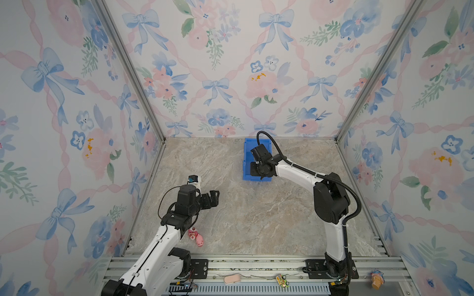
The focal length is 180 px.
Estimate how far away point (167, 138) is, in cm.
124.4
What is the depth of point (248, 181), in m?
1.02
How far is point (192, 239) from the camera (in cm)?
81.5
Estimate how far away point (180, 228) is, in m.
0.57
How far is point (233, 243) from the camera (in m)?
0.82
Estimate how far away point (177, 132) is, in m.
1.23
